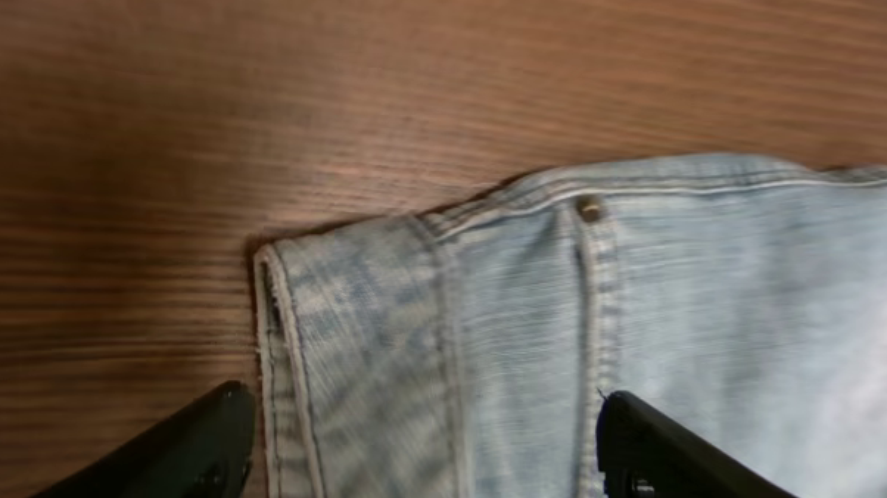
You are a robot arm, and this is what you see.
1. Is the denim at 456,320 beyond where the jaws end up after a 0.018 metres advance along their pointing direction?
Yes
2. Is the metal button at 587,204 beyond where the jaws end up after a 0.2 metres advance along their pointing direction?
No
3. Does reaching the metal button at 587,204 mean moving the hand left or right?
Right
